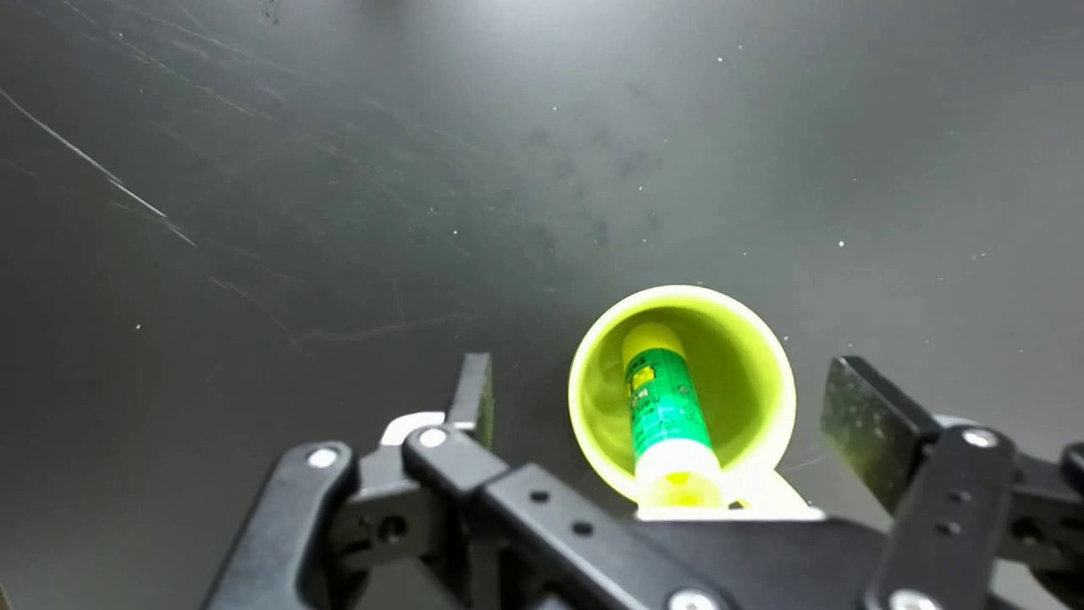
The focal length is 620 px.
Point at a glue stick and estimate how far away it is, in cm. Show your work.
Position in the image: (671, 441)
Edges: (631, 420), (701, 412)
Span in pixels = sqrt((701 - 631)^2 + (420 - 412)^2) = 70 px
True span ≈ 2.7 cm
Depth = focal length * true span / span in pixels = 620 * 2.7 / 70 = 23.9 cm
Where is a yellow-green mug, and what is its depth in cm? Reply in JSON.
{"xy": [739, 367], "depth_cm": 26.9}
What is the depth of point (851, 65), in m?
0.342
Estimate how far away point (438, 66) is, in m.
0.348
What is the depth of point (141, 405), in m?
0.341
